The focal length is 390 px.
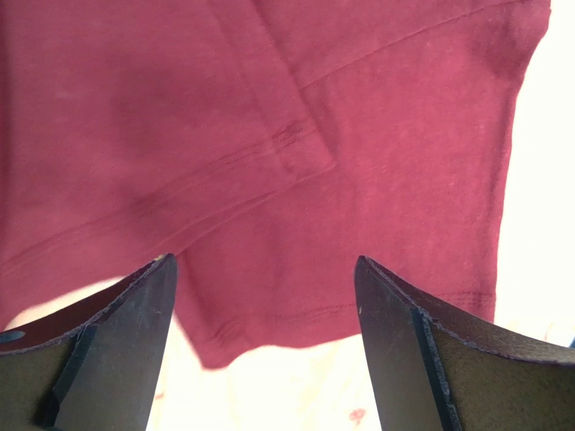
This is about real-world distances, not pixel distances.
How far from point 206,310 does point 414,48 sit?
0.181 m

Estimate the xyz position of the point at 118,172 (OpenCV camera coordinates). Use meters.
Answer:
(-0.087, -0.022, 0.195)

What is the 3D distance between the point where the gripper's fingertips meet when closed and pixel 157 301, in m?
0.044

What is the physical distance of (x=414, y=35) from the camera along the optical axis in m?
0.174

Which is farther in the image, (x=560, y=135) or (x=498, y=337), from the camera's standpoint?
(x=560, y=135)

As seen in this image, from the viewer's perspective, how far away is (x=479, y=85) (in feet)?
0.605

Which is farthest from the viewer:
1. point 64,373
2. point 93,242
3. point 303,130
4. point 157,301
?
point 93,242

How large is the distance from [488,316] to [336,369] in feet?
0.327

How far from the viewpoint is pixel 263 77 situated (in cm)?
17.9

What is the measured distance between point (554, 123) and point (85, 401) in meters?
0.222

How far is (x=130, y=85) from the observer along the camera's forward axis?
17.9 centimetres

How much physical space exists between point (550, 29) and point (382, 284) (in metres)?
0.147

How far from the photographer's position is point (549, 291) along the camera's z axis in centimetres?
23.5

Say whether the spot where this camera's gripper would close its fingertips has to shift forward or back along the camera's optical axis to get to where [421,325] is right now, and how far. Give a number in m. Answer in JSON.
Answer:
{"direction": "back", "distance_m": 0.062}

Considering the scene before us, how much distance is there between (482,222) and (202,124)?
0.157 meters

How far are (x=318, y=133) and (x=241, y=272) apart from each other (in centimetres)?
9.1

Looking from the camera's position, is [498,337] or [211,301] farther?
[211,301]

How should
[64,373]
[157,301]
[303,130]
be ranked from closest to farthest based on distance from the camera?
[64,373], [157,301], [303,130]

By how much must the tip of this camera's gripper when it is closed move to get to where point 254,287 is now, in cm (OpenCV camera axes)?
(-1.1, 2.2, 8.1)

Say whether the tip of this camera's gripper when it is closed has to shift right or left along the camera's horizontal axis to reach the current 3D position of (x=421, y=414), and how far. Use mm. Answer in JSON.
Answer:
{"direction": "right", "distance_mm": 38}

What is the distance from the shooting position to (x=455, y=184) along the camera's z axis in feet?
0.673

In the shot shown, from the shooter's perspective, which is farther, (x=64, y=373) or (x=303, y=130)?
(x=303, y=130)

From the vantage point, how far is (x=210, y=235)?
214 mm

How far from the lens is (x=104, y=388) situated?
82mm

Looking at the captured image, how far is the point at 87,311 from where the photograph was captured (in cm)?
8.8

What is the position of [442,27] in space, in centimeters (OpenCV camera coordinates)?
(6.8, -8.2, 17.3)

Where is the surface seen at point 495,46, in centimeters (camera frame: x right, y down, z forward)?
(9.2, -7.5, 17.7)
